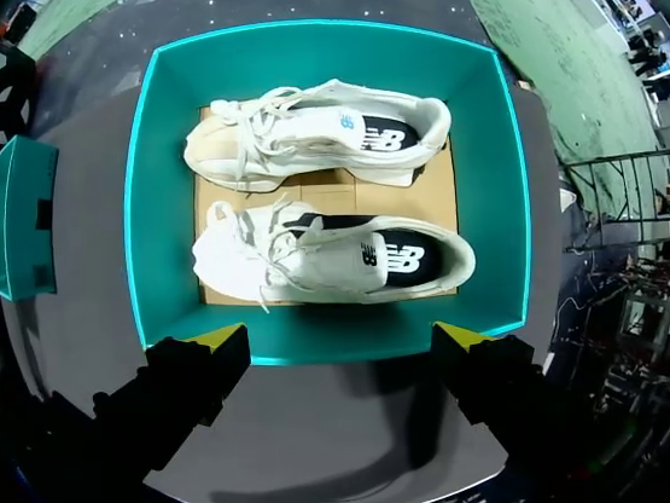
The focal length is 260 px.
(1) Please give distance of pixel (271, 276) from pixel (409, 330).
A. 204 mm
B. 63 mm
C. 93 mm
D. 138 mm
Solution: D. 138 mm
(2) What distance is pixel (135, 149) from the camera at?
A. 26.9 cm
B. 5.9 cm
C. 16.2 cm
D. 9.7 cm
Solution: C. 16.2 cm
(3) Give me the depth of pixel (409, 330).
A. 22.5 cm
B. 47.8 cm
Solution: A. 22.5 cm
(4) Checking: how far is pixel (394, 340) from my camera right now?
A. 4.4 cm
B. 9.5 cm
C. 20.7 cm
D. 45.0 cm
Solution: C. 20.7 cm
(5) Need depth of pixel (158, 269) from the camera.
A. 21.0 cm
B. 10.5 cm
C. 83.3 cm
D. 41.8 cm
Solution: A. 21.0 cm
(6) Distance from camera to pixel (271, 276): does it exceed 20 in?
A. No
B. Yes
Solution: A. No
